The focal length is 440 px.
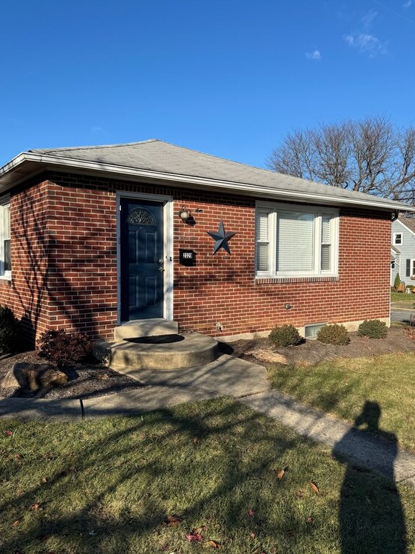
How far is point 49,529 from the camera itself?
2649 mm

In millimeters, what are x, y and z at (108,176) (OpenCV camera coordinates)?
(-1594, -1611, 7025)

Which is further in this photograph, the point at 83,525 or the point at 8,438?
the point at 8,438

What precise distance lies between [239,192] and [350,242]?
3.71 metres

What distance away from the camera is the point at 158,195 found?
25.2 ft

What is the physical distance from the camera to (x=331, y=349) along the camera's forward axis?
334 inches

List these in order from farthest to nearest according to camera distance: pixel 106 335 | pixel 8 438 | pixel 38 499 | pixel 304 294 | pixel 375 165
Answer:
pixel 375 165 > pixel 304 294 > pixel 106 335 > pixel 8 438 > pixel 38 499

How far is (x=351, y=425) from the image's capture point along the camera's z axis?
4.55m

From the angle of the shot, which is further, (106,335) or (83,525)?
(106,335)

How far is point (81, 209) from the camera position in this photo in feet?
22.6

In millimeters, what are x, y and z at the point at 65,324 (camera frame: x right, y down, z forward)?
(-2228, 747, 6813)

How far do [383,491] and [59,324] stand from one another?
5102 mm

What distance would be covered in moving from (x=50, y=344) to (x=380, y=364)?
5.33 meters

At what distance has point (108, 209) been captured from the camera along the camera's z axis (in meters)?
7.14

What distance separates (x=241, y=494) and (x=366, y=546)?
86cm

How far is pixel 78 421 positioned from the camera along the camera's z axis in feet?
14.2

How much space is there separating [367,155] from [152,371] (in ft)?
128

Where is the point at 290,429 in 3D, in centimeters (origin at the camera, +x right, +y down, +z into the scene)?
(81, 149, 431)

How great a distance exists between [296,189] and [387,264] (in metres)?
4.13

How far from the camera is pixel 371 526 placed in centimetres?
280

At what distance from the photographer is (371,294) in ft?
37.7

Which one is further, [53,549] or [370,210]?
[370,210]

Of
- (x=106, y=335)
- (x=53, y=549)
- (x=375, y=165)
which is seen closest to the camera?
(x=53, y=549)
